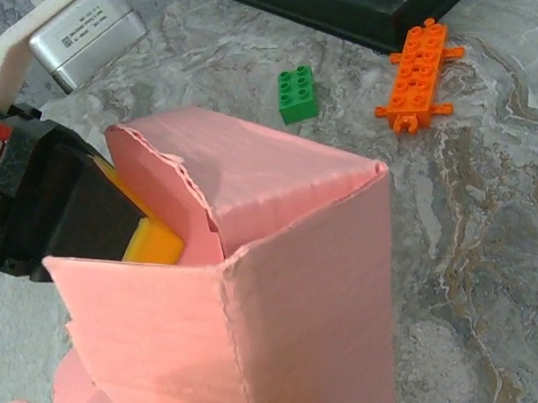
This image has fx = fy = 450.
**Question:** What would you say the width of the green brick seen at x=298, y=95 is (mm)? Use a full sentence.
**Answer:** Edge to edge, the green brick seen at x=298, y=95 spans 33 millimetres.

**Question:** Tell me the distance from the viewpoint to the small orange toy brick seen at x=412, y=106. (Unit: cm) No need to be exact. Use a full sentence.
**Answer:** Along the camera's viewing axis, the small orange toy brick seen at x=412, y=106 is 34 centimetres out.

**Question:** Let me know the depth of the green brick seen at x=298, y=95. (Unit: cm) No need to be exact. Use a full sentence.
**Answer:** Along the camera's viewing axis, the green brick seen at x=298, y=95 is 39 centimetres out.

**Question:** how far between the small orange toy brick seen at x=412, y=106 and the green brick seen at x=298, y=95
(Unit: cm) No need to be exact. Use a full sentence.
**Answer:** As the crow flies, the small orange toy brick seen at x=412, y=106 to the green brick seen at x=298, y=95 is 10 centimetres.

